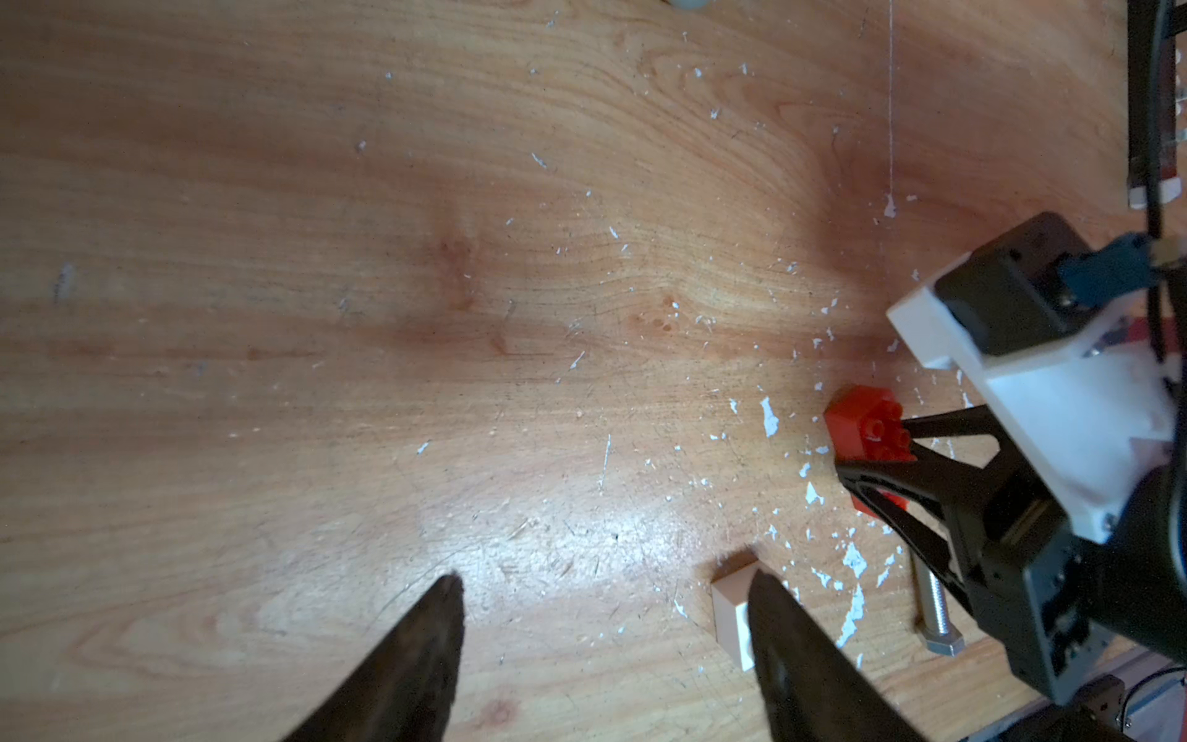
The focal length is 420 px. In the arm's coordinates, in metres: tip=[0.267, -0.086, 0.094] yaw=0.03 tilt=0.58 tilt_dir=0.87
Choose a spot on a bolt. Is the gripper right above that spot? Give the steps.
Bolt: pixel (941, 637)
Going straight down, the gripper lands at: (521, 483)
Error right in the image ≈ 0.261 m
Error up in the image ≈ -0.124 m
Image right, in the arm's axes = (cos(yaw), sin(yaw)) = (cos(0.03), sin(0.03)) = (1.000, 0.030)
Image up, in the arm's axes = (-sin(yaw), cos(yaw)) = (-0.030, 1.000)
Move = error right × image right + error up × image up = 0.261 × (1.000, 0.030) + (-0.124) × (-0.030, 1.000) = (0.265, -0.116) m
Target = tip + move = (0.267, -0.086) + (0.265, -0.116) = (0.532, -0.202) m
Length of the move = √(0.265² + (-0.116)²) = 0.289 m
Lined up (within 0.02 m)? 0.289 ≥ 0.02, so no
